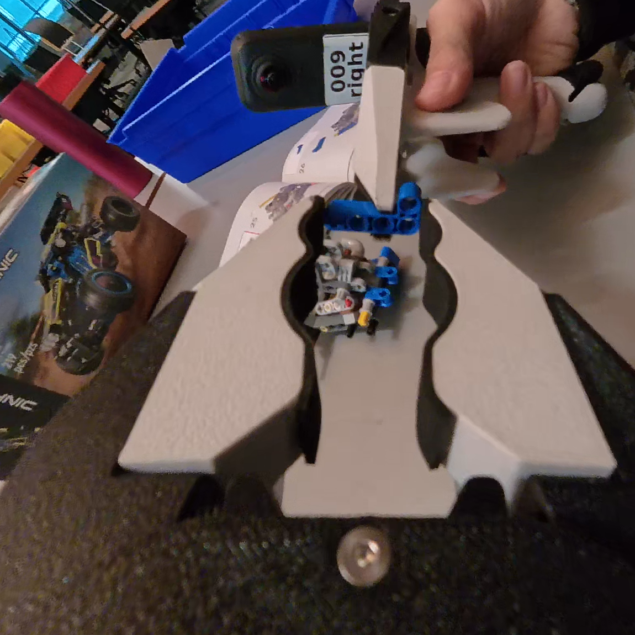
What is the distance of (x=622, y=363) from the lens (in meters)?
0.075

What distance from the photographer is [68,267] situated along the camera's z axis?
0.422 m

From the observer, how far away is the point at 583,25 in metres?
0.196

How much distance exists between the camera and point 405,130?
15.3cm

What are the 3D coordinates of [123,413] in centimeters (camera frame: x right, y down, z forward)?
(-2.9, 1.4, 7.7)

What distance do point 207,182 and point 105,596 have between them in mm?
563

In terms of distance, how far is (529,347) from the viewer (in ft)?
0.261

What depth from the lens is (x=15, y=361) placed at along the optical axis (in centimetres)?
39.4

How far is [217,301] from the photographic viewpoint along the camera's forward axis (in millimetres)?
96

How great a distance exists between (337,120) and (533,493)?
410 millimetres

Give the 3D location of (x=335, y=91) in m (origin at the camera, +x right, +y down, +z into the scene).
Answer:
(0.012, -0.139, 0.254)

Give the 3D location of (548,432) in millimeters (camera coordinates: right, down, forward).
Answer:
(36, 17, 67)

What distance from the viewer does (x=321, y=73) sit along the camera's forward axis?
0.808 ft

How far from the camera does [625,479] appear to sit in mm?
61
